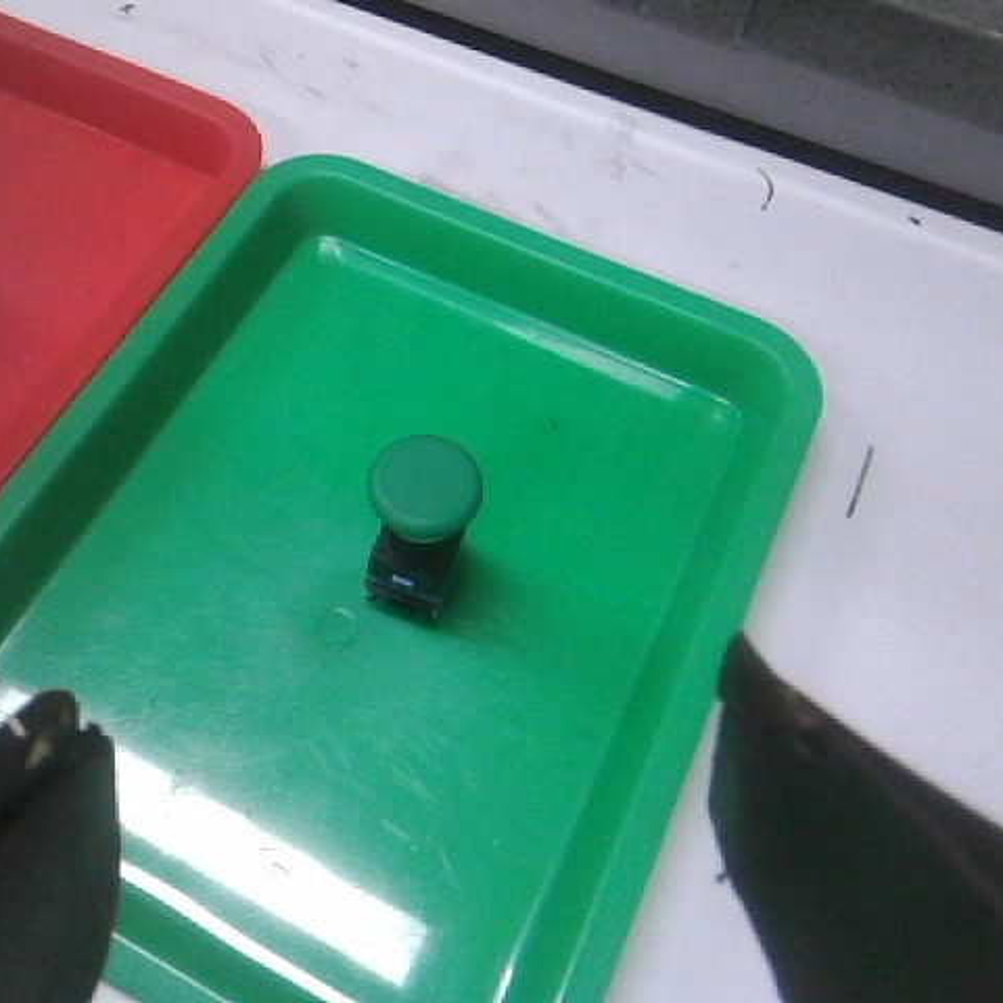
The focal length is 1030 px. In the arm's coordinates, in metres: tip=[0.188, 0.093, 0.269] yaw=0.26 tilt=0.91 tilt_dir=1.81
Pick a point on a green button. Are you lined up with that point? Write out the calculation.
Green button: at (427, 490)
Going straight down, the gripper lands at: (402, 992)
Offset right in the image ~ 0.011 m
Offset up in the image ~ 0.137 m
Image right, in the arm's axes = (cos(yaw), sin(yaw)) = (cos(0.26), sin(0.26)) = (0.966, 0.257)
Image up, in the arm's axes = (-sin(yaw), cos(yaw)) = (-0.257, 0.966)
Move = offset right * image right + offset up * image up = 0.011 * (0.966, 0.257) + 0.137 * (-0.257, 0.966) = (-0.025, 0.135) m
Goal = tip + move = (0.188, 0.093) + (-0.025, 0.135) = (0.163, 0.228) m
Length of the move = sqrt((-0.025)**2 + 0.135**2) = 0.137 m
Lined up (within 0.02 m)? 0.137 >= 0.02, so no
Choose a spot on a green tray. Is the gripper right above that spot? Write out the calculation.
Green tray: at (381, 803)
Going straight down, the gripper lands at: (402, 992)
Offset right in the image ~ -0.006 m
Offset up in the image ~ 0.058 m
Image right, in the arm's axes = (cos(yaw), sin(yaw)) = (cos(0.26), sin(0.26)) = (0.966, 0.257)
Image up, in the arm's axes = (-sin(yaw), cos(yaw)) = (-0.257, 0.966)
Move = offset right * image right + offset up * image up = -0.006 * (0.966, 0.257) + 0.058 * (-0.257, 0.966) = (-0.021, 0.054) m
Goal = tip + move = (0.188, 0.093) + (-0.021, 0.054) = (0.167, 0.147) m
Length of the move = sqrt((-0.021)**2 + 0.054**2) = 0.058 m
Lined up (within 0.02 m)? 0.058 >= 0.02, so no
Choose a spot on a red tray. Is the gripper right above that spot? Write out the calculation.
Red tray: at (42, 178)
Going straight down, the gripper lands at: (402, 992)
Offset right in the image ~ -0.163 m
Offset up in the image ~ 0.347 m
Image right, in the arm's axes = (cos(yaw), sin(yaw)) = (cos(0.26), sin(0.26)) = (0.966, 0.257)
Image up, in the arm's axes = (-sin(yaw), cos(yaw)) = (-0.257, 0.966)
Move = offset right * image right + offset up * image up = -0.163 * (0.966, 0.257) + 0.347 * (-0.257, 0.966) = (-0.247, 0.293) m
Goal = tip + move = (0.188, 0.093) + (-0.247, 0.293) = (-0.059, 0.386) m
Length of the move = sqrt((-0.247)**2 + 0.293**2) = 0.383 m
Lined up (within 0.02 m)? 0.383 >= 0.02, so no
